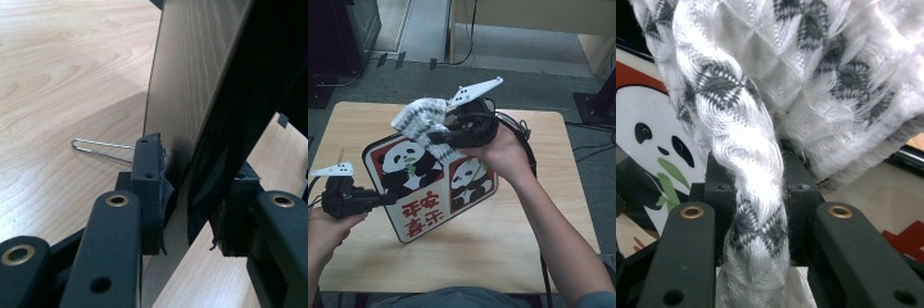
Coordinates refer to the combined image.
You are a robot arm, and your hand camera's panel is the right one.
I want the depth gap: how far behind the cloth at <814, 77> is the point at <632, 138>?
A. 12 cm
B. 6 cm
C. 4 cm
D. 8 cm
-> D.
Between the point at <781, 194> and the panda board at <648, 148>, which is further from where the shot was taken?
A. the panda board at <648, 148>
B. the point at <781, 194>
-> A.
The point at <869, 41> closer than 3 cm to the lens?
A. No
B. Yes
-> A.
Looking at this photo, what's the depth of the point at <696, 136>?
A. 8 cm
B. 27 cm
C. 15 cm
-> A.
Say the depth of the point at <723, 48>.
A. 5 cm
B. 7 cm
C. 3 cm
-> B.
